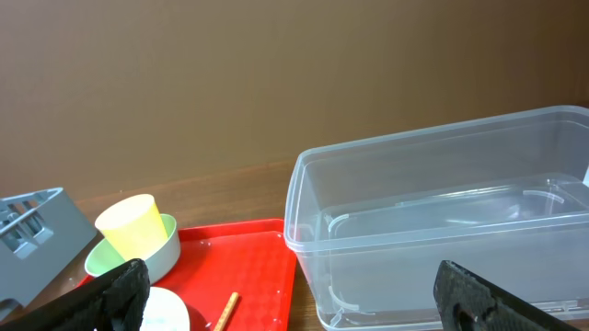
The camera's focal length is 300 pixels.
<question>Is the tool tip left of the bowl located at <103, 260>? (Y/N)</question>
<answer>N</answer>
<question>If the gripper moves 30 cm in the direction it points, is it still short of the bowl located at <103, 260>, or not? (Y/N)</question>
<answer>N</answer>
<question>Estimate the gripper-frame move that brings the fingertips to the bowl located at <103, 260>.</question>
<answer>left: 25.0 cm; down: 20.6 cm; forward: 22.8 cm</answer>
